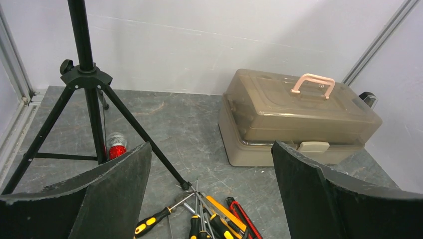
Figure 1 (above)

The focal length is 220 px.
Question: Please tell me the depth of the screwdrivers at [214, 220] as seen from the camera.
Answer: ~45 cm

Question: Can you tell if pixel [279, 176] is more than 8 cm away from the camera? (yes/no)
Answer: Yes

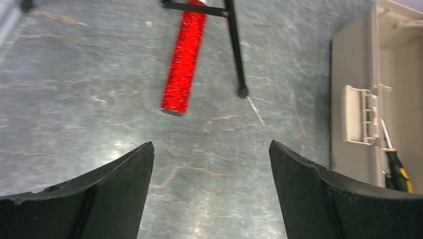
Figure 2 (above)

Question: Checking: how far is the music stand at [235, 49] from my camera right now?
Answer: ~30 cm

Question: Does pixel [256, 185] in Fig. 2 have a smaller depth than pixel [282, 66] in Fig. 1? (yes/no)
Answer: Yes

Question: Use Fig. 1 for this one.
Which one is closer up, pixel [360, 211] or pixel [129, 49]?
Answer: Pixel [360, 211]

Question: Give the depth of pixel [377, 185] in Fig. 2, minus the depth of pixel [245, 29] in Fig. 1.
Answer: -37 cm

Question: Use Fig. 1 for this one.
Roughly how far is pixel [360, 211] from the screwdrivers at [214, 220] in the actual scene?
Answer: ~44 cm

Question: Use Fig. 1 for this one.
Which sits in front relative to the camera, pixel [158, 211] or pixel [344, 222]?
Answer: Pixel [344, 222]

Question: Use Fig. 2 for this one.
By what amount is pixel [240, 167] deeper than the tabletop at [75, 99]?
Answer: ~6 cm

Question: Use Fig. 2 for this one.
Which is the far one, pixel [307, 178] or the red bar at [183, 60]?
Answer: The red bar at [183, 60]

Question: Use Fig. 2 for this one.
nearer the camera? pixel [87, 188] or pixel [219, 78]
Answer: Pixel [87, 188]

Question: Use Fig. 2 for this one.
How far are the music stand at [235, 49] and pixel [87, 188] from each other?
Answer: ~27 cm

